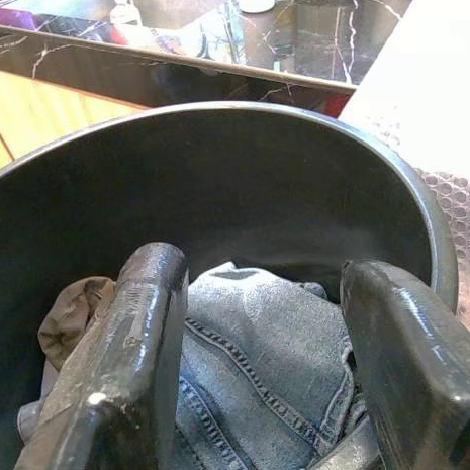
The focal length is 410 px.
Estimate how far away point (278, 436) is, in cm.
30.1
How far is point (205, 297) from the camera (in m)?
0.367
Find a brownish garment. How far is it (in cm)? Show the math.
Pixel: (83, 301)
Opposite edges: (43, 351), (102, 277)
Apparent size = sqrt((102 - 43)^2 + (351 - 277)^2) = 95 px
Actual size ≈ 7.5 cm
Depth = focal length * actual size / apparent size = 410 * 7.5 / 95 = 32.4 cm
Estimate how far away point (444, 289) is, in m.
0.153
